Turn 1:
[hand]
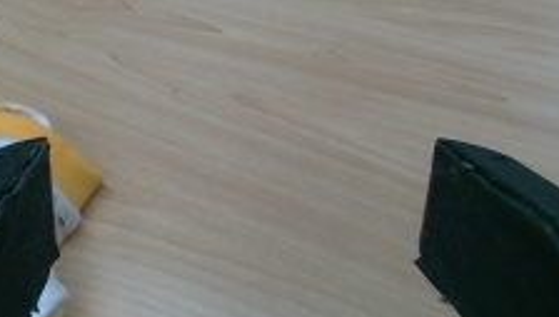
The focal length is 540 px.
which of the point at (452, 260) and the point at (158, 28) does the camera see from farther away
It's the point at (158, 28).
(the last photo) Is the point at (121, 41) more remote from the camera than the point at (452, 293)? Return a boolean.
true
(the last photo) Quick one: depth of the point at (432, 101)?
12.7 inches or so.
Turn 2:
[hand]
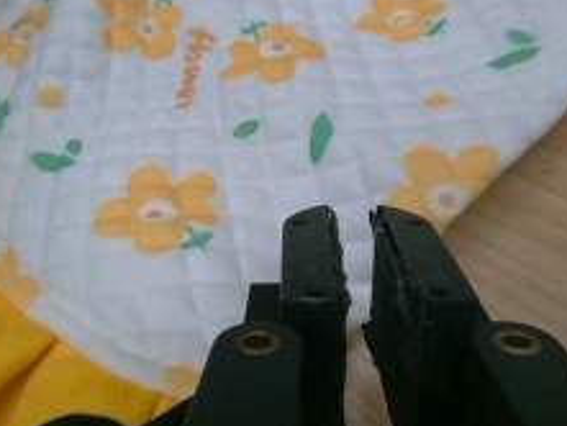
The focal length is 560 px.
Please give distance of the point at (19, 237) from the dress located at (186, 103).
Just about 2.3 inches.
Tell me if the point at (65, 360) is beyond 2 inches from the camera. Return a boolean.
true
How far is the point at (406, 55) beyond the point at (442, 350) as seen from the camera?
Estimated 3.7 inches.
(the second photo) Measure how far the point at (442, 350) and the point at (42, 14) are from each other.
I'd say 6.7 inches.
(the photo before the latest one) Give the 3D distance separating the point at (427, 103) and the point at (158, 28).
Just about 7.0 inches.
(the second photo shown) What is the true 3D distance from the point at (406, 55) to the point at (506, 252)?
That's roughly 2.7 inches.
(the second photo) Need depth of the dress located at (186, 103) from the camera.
It's roughly 6.4 inches from the lens.
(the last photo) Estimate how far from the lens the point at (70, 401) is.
3.8 inches.
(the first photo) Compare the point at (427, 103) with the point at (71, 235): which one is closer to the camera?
It looks like the point at (71, 235) is nearer.
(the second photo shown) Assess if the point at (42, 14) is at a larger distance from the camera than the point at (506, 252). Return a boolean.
true
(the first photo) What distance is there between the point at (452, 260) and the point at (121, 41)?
That's roughly 12.0 inches.
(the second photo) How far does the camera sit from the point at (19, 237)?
I'd estimate 5.6 inches.
